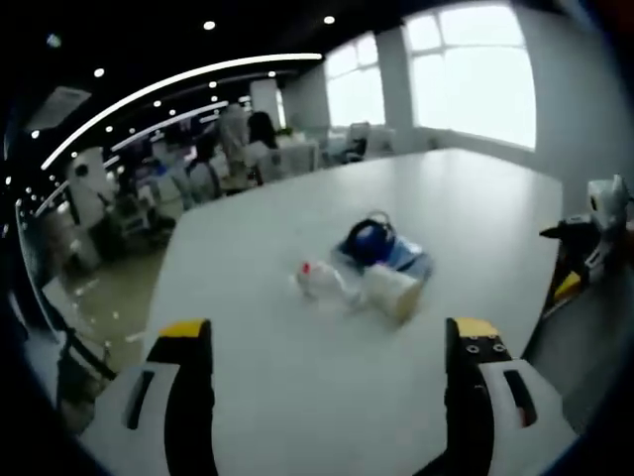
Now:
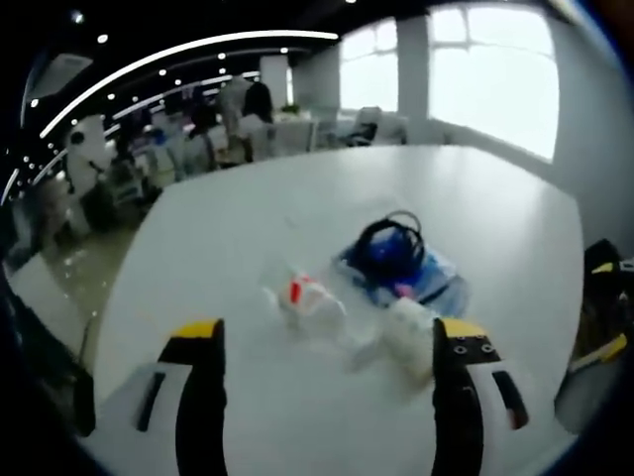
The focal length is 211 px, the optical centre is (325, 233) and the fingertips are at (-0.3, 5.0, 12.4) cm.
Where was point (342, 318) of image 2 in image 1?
[339, 283]
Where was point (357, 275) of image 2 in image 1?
[349, 259]
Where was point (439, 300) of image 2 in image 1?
[409, 270]
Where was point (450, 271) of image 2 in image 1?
[416, 249]
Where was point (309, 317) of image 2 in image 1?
[317, 285]
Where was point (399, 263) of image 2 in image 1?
[377, 247]
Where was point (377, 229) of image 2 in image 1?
[362, 227]
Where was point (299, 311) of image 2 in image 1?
[310, 281]
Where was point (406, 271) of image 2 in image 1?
[383, 253]
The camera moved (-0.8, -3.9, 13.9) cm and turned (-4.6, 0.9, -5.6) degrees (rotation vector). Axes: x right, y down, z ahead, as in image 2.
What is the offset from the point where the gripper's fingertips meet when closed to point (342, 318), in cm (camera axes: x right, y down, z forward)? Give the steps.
In image 1: (339, 283)
Lens distortion: too large to triangulate
Depth ≈ 23.5 cm
Right of the camera ≈ 1.9 cm
Down from the camera ≈ 10.1 cm
From the fingertips = (right, down, depth) - fingertips = (1.9, 10.1, 23.5) - (-0.3, 5.0, 12.4) = (2.2, 5.1, 11.1) cm
Would closing now pinch that exact spot? no
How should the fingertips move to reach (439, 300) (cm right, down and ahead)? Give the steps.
In image 1: (409, 270)
Lens distortion: too large to triangulate
Depth ≈ 25.5 cm
Right of the camera ≈ 16.0 cm
Down from the camera ≈ 9.5 cm
From the fingertips = (right, down, depth) - fingertips = (16.0, 9.5, 25.5) - (-0.3, 5.0, 12.4) = (16.3, 4.5, 13.1) cm
Would closing now pinch that exact spot? no
